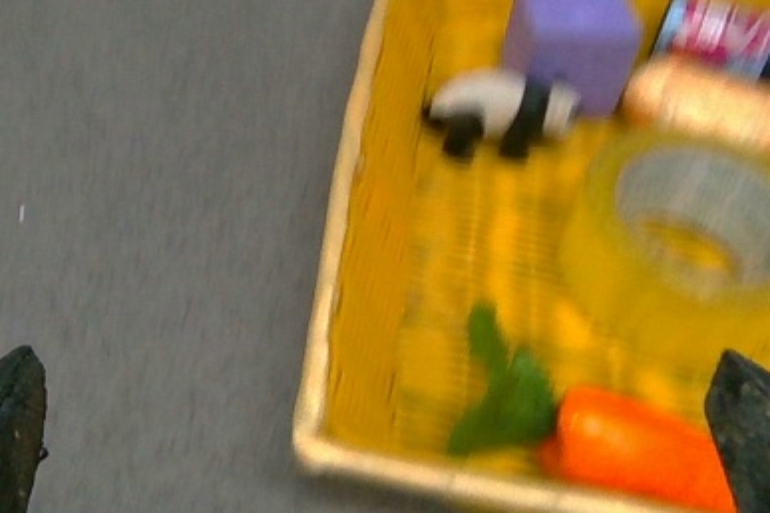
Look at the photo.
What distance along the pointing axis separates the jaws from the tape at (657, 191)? 0.287m
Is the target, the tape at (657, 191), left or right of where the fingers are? right
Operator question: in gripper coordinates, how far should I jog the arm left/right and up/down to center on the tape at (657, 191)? right 0.178m / down 0.120m
